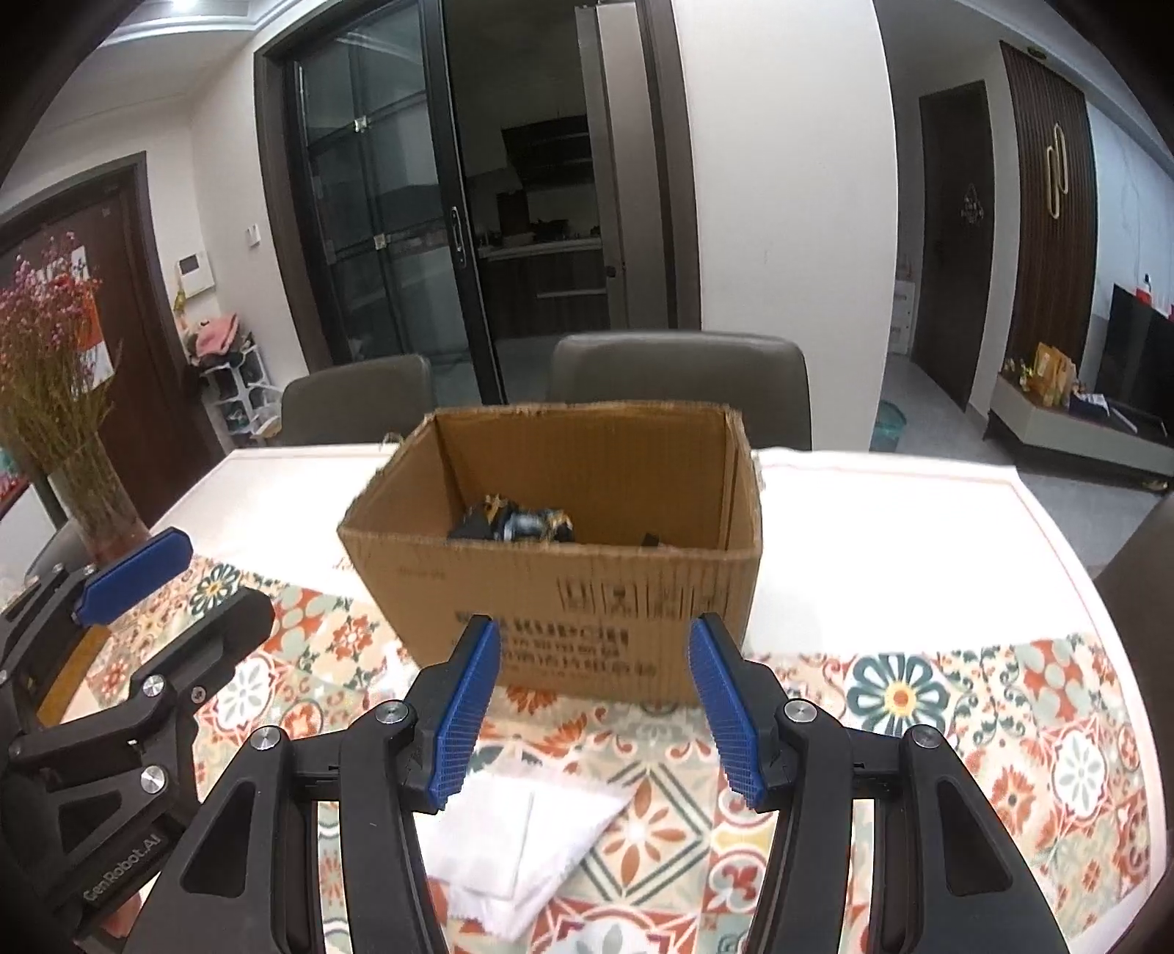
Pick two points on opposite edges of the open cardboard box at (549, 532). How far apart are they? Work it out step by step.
Real size: about 20.1 cm
Edge pixels: (549, 403), (549, 692)
Size in the image = 692 - 403 = 289 px
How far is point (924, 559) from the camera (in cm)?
34.8
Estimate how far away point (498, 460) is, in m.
0.351
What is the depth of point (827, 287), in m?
1.038
